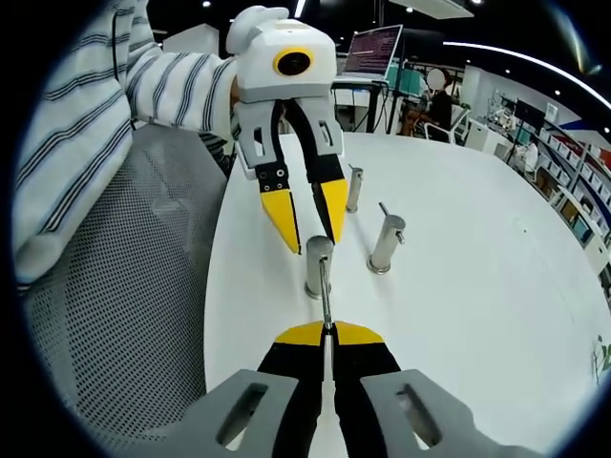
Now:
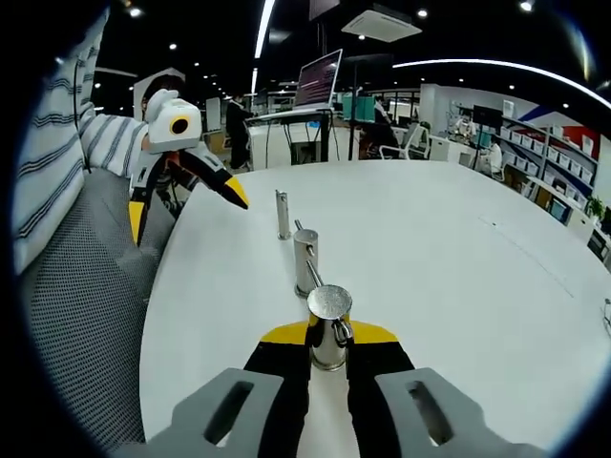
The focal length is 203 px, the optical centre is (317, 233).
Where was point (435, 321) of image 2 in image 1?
[471, 309]
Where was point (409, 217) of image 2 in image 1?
[456, 207]
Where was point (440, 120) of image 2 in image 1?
[481, 105]
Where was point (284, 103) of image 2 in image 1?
hidden
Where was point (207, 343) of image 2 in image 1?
[284, 312]
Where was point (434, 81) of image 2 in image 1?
[480, 66]
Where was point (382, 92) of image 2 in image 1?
[425, 65]
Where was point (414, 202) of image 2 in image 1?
[460, 193]
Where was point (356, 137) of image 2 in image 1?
[397, 108]
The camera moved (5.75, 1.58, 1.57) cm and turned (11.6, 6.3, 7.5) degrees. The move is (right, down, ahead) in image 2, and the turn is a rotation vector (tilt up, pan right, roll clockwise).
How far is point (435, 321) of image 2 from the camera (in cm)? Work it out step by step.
In image 1: (471, 309)
Lens distortion: too large to triangulate
Depth ≈ 15.3 cm
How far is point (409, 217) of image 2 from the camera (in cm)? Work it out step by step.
In image 1: (456, 207)
Lens distortion: too large to triangulate
Depth ≈ 32.1 cm
